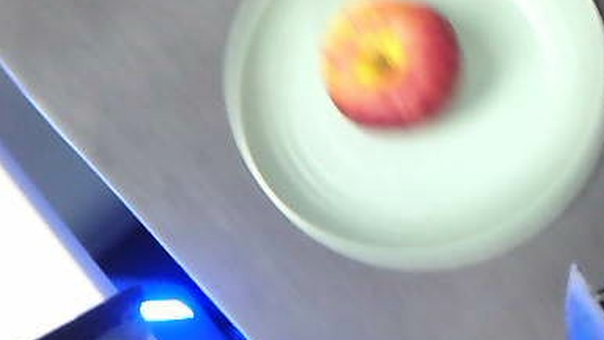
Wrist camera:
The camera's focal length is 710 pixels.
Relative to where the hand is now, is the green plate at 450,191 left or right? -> right
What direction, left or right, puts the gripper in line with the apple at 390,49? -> right
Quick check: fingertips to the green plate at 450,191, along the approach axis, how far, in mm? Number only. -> 239
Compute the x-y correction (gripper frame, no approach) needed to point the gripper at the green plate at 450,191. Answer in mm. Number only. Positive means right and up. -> 48, -78
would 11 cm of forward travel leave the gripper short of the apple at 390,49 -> Yes
